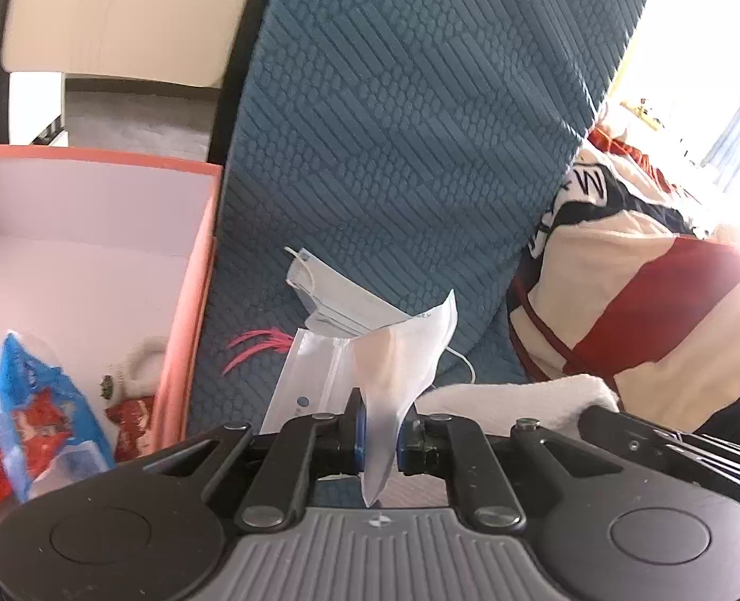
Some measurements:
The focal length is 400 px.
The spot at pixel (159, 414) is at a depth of 17 centimetres.
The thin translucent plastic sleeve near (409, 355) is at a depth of 14 centimetres.
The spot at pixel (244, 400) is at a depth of 31 centimetres.
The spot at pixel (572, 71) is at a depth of 31 centimetres.
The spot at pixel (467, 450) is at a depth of 8 centimetres.
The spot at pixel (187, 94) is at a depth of 156 centimetres.
